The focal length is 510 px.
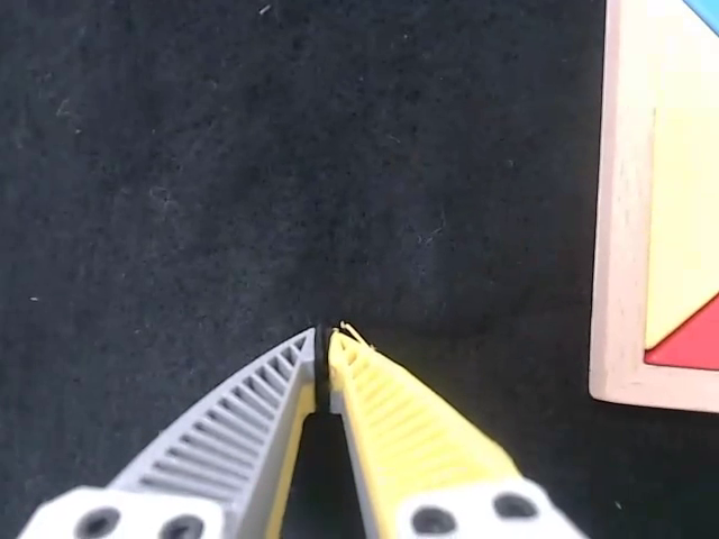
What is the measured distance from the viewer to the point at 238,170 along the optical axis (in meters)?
0.14

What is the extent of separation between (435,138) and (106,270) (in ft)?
0.31

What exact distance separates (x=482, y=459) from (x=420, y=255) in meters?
0.06

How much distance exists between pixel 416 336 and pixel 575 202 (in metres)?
0.06

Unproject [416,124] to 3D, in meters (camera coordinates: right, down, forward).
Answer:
(0.019, -0.038, 0.138)

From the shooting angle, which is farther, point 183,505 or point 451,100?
point 451,100

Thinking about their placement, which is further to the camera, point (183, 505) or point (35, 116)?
point (35, 116)

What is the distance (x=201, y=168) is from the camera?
13.8cm

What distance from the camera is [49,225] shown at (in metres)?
0.14

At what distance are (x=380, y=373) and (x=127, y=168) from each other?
0.288ft

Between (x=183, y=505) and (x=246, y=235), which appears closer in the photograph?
(x=183, y=505)

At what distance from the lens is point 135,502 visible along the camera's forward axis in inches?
2.84

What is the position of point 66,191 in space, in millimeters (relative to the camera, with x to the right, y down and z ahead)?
(-76, -19, 139)

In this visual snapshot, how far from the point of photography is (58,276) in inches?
5.36

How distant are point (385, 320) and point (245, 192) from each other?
2.00 inches

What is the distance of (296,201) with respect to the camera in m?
0.14

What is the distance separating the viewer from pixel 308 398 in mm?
113

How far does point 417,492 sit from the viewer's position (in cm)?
7.8

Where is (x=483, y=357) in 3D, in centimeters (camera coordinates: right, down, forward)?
(3.5, 2.4, 13.1)

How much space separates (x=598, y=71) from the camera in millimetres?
138

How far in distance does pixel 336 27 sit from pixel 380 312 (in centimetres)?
8.0
